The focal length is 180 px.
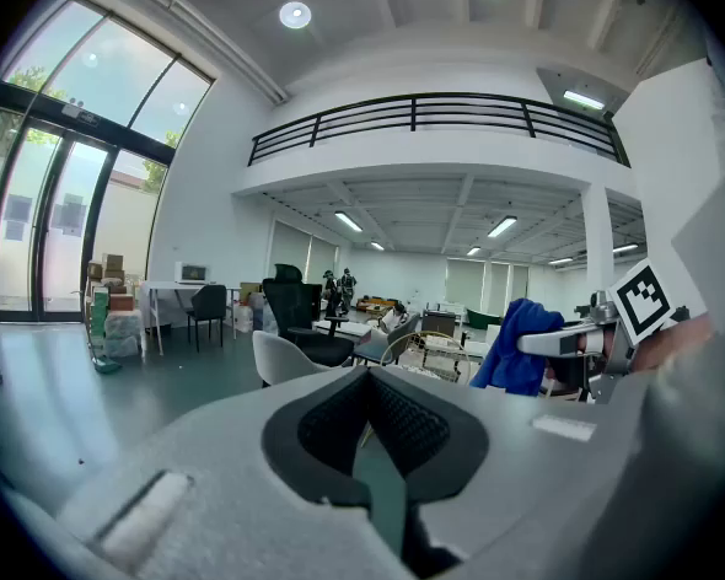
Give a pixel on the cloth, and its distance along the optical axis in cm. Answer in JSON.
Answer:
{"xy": [510, 342], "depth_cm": 19.7}

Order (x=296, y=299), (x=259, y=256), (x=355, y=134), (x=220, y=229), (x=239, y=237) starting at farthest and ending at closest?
(x=259, y=256)
(x=239, y=237)
(x=220, y=229)
(x=355, y=134)
(x=296, y=299)

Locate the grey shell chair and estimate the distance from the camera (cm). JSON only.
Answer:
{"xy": [290, 359], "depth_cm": 68.8}

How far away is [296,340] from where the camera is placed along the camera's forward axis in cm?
120.5

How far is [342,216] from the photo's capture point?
3423mm

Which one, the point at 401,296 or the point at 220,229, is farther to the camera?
the point at 401,296

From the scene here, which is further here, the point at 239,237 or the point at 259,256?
the point at 259,256

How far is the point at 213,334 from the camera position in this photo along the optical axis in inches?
89.95

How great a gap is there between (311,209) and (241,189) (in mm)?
1700

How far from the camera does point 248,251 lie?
3349 mm

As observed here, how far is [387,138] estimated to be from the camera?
5.628ft

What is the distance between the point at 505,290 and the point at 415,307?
9.014 feet

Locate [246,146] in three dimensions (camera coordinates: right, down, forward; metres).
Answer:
(-2.230, -2.701, 2.639)

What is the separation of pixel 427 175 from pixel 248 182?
2795 millimetres

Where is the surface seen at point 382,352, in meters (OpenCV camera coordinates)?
(0.176, 0.543, 1.583)

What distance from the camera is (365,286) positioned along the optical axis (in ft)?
17.92

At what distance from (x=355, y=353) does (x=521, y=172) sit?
2.36 m

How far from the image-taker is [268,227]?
12.089ft

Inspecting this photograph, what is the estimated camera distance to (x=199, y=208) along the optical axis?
7.453 ft
